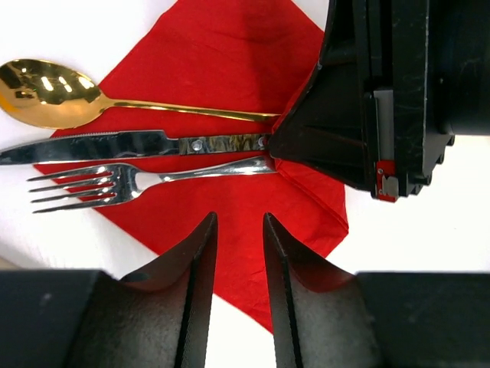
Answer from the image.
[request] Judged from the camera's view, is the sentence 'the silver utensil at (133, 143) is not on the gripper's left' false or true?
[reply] false
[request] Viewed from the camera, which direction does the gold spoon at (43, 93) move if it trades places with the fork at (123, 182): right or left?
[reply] right
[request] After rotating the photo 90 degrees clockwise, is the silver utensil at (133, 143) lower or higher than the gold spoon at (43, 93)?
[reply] lower
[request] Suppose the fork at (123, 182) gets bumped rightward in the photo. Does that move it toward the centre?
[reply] yes
